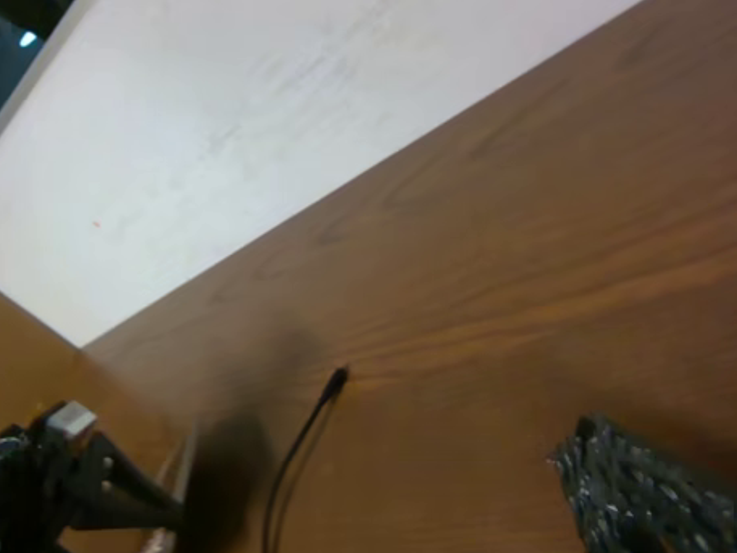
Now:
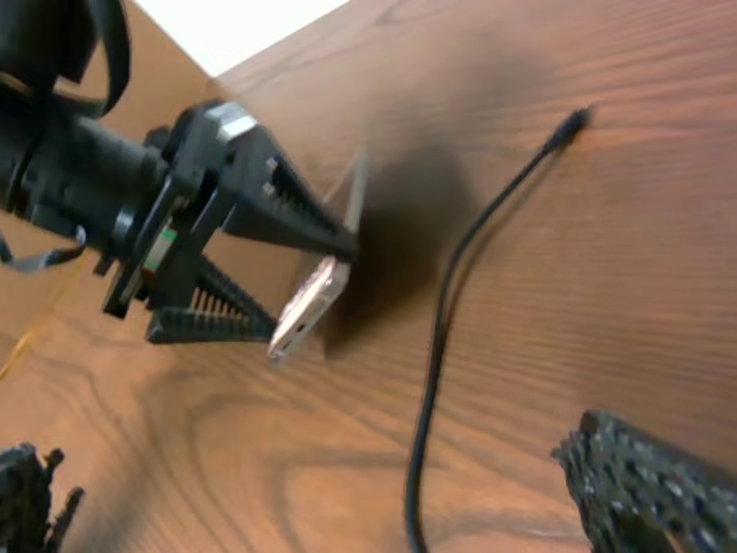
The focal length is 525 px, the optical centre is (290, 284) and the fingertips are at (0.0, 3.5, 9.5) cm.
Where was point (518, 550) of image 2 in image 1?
out of view
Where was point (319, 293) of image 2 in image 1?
out of view
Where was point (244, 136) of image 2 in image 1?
[86, 440]
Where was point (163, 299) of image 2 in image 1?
out of view
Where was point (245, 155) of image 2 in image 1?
[88, 458]
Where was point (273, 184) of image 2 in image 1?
[110, 480]
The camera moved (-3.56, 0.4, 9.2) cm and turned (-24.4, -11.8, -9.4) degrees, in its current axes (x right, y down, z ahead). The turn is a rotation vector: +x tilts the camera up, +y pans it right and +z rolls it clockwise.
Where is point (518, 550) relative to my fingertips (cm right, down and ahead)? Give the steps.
In image 1: out of view, so can't triangulate
Depth by eye ≈ 18.6 cm
Right of the camera ≈ 8.2 cm
Down from the camera ≈ 9.6 cm
From the fingertips = (right, down, depth) − fingertips = (8.2, 9.6, 18.6) − (0.0, 3.5, 9.5) = (8.2, 6.1, 9.1) cm
If I closed now, would that point be between the fingertips? no
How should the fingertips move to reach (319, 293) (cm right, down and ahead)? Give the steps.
In image 1: out of view, so can't triangulate
Depth by eye ≈ 26.2 cm
Right of the camera = (x − centre x) × depth ÷ focal length = (319 − 290) × 26.2 ÷ 525 = 1.4 cm
Down from the camera = (y − centre y) × depth ÷ focal length = (293 − 284) × 26.2 ÷ 525 = 0.4 cm
From the fingertips = (right, down, depth) − fingertips = (1.4, 0.4, 26.2) − (0.0, 3.5, 9.5) = (1.4, -3.1, 16.7) cm
If I closed now, would that point be between the fingertips? no
